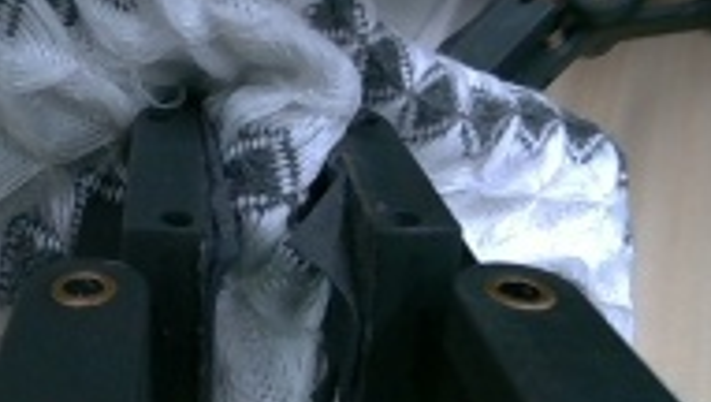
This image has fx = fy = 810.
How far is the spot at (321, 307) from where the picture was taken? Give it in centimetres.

9.0 centimetres

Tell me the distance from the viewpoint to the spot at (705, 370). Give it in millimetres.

182 millimetres

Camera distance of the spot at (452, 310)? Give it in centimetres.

7.7 centimetres

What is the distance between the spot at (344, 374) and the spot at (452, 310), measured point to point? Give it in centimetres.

1.7 centimetres

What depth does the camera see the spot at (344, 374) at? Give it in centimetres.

8.9 centimetres

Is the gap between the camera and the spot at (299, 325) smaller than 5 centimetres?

No

